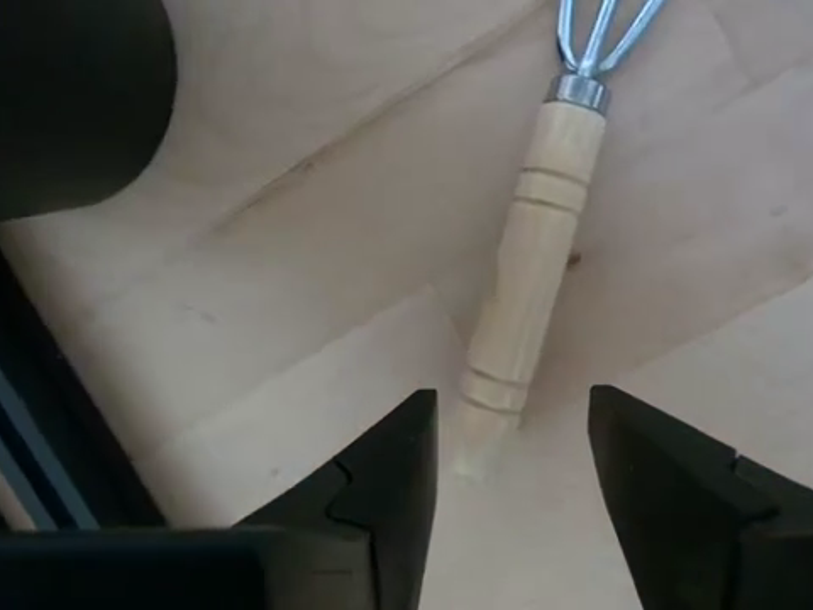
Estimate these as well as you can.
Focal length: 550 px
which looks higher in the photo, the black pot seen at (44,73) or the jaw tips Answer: the black pot seen at (44,73)
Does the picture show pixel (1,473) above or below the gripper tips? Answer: below
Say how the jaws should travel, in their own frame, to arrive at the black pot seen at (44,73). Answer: 9.7 centimetres to the left; 6.3 centimetres up; 2.7 centimetres forward
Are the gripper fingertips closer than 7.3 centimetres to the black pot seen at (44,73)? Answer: no
